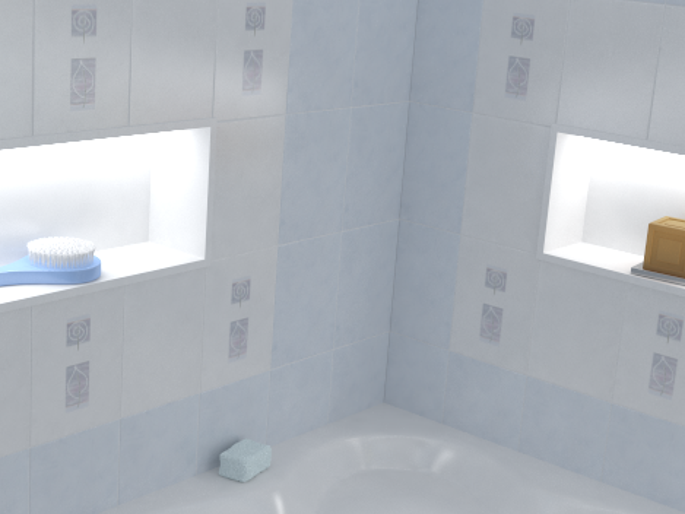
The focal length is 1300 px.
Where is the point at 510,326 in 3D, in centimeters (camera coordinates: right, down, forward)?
(45, 19, 346)

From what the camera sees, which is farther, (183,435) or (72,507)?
(183,435)

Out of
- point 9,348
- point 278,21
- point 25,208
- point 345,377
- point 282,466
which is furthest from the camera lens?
point 345,377

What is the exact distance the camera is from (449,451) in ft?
11.6

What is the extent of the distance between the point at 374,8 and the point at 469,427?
1175 millimetres

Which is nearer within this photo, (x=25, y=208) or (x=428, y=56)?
(x=25, y=208)

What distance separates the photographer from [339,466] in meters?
3.48

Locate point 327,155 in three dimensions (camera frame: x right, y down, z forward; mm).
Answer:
(-38, -261, 3336)

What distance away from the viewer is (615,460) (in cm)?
332

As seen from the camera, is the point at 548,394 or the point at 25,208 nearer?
the point at 25,208

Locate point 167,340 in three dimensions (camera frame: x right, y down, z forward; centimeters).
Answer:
(-41, 20, 303)

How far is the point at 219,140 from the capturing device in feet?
9.91

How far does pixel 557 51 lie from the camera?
128 inches

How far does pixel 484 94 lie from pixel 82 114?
3.81ft

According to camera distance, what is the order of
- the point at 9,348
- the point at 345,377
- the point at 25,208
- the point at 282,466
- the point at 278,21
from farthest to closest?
the point at 345,377, the point at 282,466, the point at 278,21, the point at 25,208, the point at 9,348

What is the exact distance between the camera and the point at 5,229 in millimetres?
2837

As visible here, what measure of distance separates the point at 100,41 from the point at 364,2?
868 mm

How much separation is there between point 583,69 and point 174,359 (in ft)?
4.02

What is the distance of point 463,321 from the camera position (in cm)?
355

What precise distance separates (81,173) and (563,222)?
126 centimetres

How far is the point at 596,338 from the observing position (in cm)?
329

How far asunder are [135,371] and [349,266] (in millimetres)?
773

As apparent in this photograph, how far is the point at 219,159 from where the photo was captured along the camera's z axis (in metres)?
3.03
